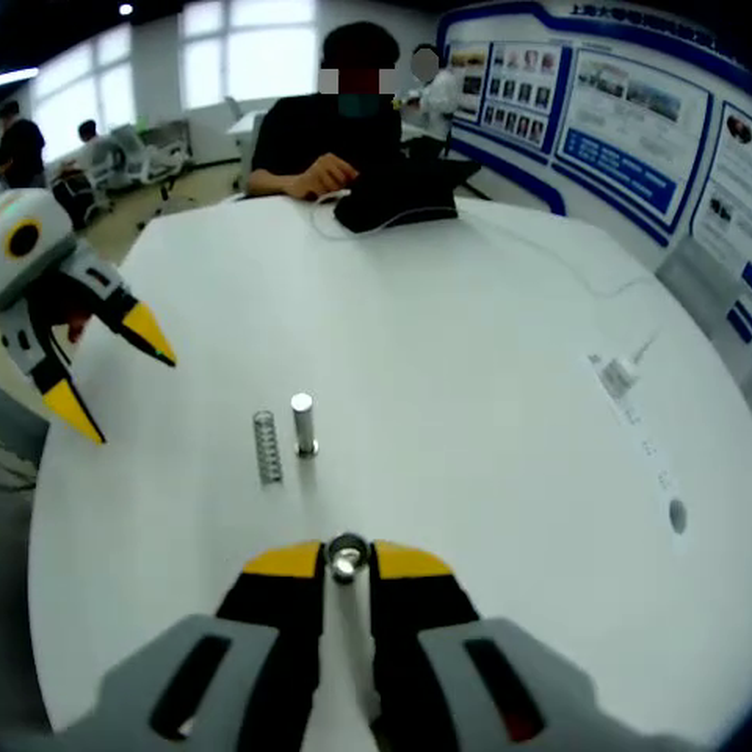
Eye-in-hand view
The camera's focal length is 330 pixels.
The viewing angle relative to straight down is 41°.
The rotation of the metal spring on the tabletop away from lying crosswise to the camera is 73°.
